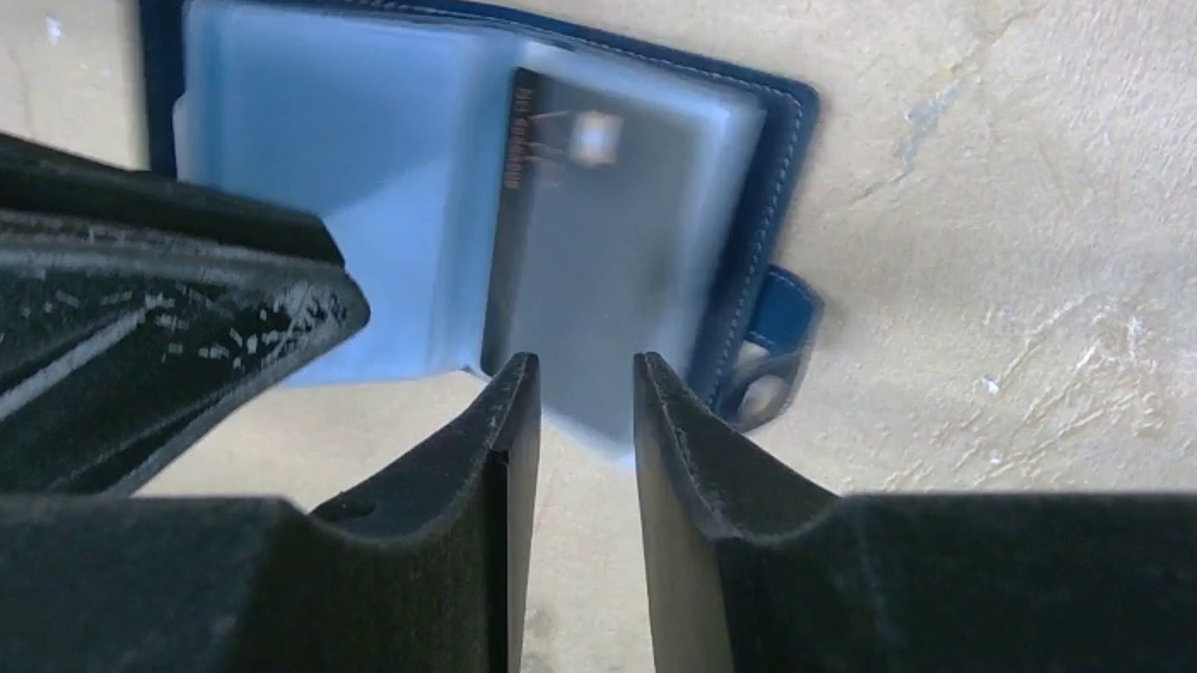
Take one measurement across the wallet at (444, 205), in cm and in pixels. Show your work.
Physical size ≈ 14.8 cm
Edge pixels: (148, 141), (801, 283)
Size in pixels = √((801 - 148)² + (283 - 141)²) = 668 px
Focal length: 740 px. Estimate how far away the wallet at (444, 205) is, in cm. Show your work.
Depth = focal length · physical size / size in pixels = 740 · 14.8 / 668 = 16.4 cm
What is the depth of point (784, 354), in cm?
18.5
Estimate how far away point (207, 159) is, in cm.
15.3
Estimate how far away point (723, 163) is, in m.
0.159
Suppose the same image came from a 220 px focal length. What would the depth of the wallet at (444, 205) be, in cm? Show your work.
Depth = focal length · physical size / size in pixels = 220 · 14.8 / 668 = 4.9 cm
